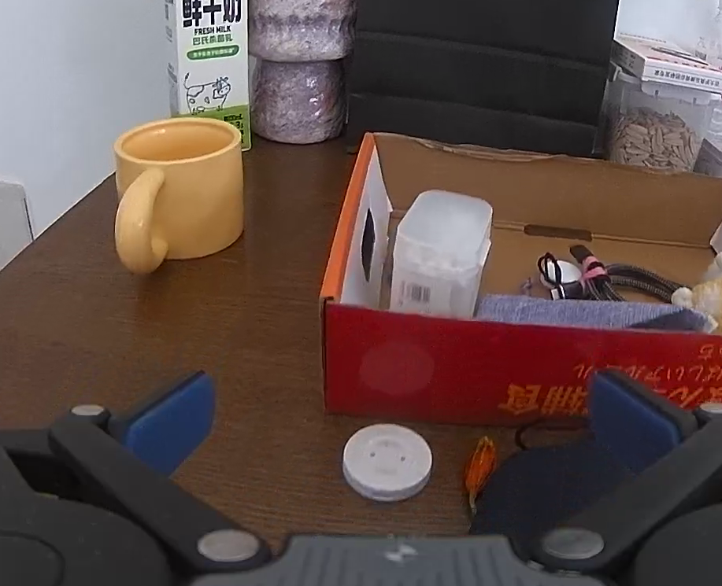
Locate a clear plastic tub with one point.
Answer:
(441,251)

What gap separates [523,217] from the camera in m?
0.47

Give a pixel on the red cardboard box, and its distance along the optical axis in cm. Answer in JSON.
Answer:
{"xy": [563, 373], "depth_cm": 26.3}

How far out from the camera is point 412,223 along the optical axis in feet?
0.96

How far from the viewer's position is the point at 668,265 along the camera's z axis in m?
0.43

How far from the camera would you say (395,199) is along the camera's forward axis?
1.535ft

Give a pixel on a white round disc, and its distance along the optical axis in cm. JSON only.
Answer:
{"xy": [386, 463], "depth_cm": 26.0}

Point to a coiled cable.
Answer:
[610, 272]

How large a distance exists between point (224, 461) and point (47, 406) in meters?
0.11

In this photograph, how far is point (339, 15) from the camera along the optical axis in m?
0.54

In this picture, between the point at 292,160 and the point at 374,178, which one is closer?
the point at 374,178

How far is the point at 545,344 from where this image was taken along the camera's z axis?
0.25 metres

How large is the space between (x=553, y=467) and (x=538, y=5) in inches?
17.45

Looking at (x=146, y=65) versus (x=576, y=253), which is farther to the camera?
(x=146, y=65)

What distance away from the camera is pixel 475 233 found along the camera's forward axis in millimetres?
294

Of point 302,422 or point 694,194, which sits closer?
point 302,422

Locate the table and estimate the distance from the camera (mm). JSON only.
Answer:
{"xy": [35, 326], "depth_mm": 337}

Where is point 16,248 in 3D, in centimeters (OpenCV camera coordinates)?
(-61.2, -6.4, 91.3)

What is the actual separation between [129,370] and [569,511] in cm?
23.8

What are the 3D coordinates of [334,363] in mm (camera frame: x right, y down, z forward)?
(-13, 33, 274)

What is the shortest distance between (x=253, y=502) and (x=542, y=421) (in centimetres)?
14.7

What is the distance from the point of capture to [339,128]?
0.62 metres
